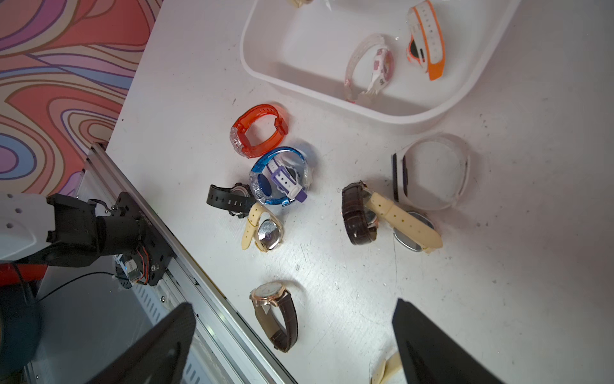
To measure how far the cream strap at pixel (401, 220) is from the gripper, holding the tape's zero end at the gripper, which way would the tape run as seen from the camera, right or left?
right
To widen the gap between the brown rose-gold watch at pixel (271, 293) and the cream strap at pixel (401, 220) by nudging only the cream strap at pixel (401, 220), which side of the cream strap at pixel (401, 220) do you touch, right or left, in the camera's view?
left
